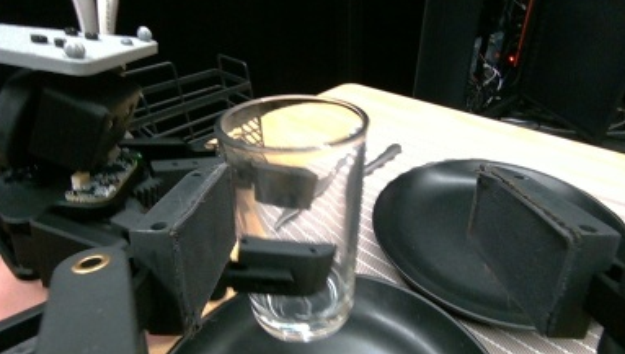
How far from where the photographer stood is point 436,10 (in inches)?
53.51

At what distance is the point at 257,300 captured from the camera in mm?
165

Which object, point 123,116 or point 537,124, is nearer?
point 123,116

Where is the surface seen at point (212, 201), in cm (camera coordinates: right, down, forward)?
(-2.4, 0.6, 8.5)

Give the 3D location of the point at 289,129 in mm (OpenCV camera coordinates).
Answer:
(-11, -23, 174)

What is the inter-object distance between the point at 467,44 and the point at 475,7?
0.138 m

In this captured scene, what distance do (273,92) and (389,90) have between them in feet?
1.680

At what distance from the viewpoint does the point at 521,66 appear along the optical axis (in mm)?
1757

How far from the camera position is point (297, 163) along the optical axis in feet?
0.407

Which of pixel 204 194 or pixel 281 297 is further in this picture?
pixel 281 297

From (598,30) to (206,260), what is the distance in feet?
5.783

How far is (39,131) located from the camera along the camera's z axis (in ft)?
0.396

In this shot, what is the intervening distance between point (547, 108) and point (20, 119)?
6.536 feet

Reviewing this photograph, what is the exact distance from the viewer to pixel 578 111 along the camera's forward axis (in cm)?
145.6

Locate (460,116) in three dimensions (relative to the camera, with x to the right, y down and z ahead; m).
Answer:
(0.232, -0.094, 0.545)

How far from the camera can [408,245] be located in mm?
316

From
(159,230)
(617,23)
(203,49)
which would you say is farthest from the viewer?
(617,23)

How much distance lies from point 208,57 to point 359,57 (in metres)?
0.658

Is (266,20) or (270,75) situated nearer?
(266,20)

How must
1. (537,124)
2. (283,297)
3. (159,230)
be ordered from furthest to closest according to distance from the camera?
(537,124), (283,297), (159,230)

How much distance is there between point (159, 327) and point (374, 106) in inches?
22.41

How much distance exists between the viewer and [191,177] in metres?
0.090

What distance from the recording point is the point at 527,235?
0.076m
